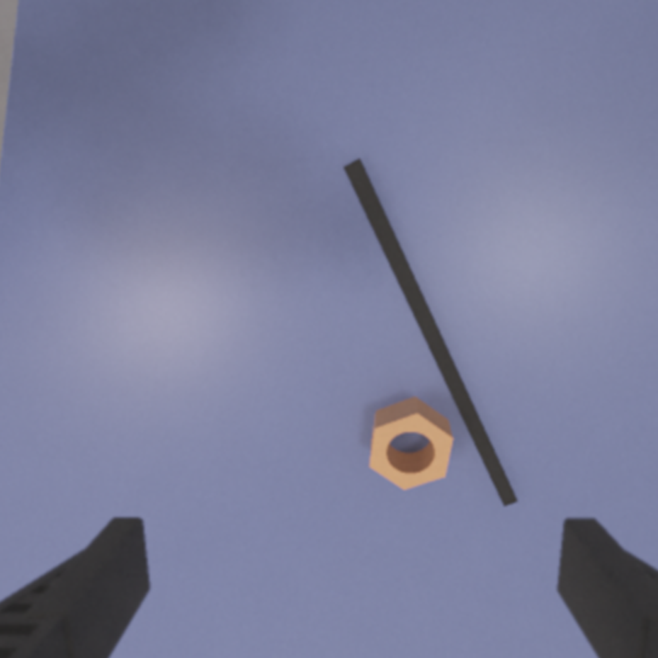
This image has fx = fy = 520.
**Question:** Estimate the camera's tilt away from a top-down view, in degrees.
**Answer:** 18 degrees

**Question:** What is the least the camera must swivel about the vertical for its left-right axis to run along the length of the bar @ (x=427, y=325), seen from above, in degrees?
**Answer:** 62 degrees

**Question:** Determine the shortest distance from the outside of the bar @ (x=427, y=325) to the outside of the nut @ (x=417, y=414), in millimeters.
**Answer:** 7 mm

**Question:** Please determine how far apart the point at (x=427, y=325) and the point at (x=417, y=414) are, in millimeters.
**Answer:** 43 mm

